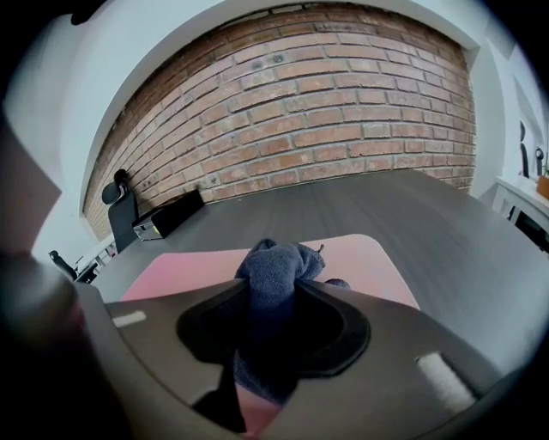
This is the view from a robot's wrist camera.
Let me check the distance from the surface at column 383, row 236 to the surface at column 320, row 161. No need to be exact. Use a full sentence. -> As the crow flies, the surface at column 383, row 236 to the surface at column 320, row 161 is 34 cm.
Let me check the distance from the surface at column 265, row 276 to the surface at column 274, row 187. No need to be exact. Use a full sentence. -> As the crow flies, the surface at column 265, row 276 to the surface at column 274, row 187 is 42 cm.
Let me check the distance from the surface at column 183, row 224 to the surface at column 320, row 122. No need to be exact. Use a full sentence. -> As the crow flies, the surface at column 183, row 224 to the surface at column 320, row 122 is 58 cm.
